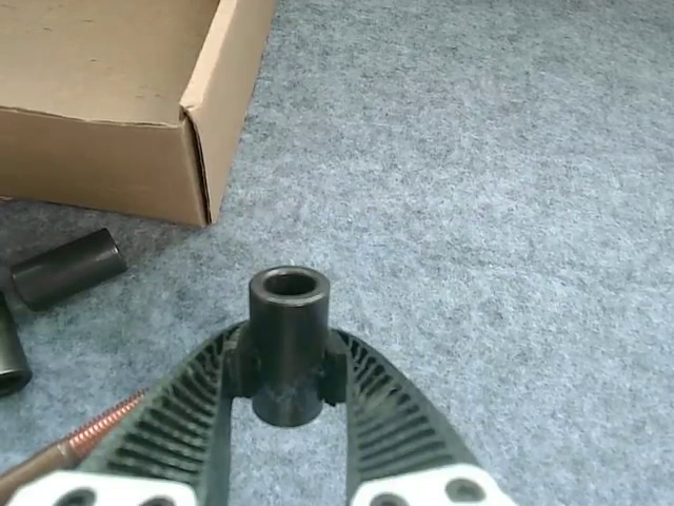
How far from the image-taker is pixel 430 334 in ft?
0.614

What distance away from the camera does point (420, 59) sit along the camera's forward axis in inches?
10.69

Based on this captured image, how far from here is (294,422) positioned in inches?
4.47

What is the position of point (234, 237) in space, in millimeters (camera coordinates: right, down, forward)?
(-39, -4, 197)

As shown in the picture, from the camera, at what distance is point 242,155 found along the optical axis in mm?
219

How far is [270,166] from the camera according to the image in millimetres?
218

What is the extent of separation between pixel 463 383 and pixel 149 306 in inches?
4.74

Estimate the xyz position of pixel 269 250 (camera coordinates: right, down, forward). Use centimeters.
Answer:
(-2.5, 0.2, 19.6)

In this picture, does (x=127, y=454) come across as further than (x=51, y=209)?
No

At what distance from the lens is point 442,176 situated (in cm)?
22.9

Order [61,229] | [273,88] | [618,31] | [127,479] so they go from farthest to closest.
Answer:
[618,31] → [273,88] → [61,229] → [127,479]

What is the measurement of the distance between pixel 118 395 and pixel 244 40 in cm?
14.4

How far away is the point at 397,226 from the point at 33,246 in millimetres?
145

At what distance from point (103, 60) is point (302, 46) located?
0.335ft

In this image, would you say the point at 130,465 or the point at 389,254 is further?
the point at 389,254

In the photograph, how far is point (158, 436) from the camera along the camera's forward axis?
0.084 m

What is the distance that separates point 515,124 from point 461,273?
101 millimetres

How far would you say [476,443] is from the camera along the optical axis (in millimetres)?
169

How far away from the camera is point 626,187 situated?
24.2 centimetres

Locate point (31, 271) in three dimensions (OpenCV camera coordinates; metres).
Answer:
(-0.101, 0.008, 0.163)

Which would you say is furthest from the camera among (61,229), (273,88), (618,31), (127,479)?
(618,31)

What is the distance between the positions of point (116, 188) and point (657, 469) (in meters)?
0.220
